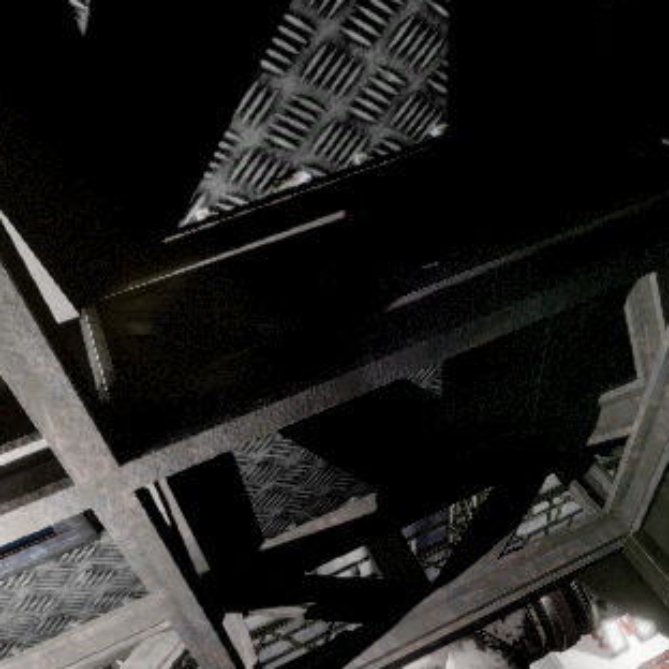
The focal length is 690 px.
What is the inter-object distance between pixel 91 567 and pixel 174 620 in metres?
1.20

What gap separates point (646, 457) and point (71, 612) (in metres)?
2.75

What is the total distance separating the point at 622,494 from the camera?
3362 mm

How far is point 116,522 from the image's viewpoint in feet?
5.41

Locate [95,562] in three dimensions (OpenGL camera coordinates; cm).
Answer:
(-109, -103, -307)

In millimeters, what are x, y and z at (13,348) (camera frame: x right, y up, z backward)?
(-580, -24, -1209)

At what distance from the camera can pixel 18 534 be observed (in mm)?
1529

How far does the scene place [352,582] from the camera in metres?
3.39

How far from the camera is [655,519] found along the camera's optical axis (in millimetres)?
3206

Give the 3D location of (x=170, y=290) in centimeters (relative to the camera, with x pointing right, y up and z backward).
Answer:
(-49, 13, -200)

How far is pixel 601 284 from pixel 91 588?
2634mm

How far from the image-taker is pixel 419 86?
2.19 m

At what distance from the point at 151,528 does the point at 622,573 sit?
253 cm

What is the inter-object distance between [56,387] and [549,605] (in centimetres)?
287

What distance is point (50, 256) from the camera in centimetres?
179

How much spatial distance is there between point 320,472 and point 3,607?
5.08 feet

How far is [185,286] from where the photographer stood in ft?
6.53

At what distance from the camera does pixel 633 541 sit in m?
3.30
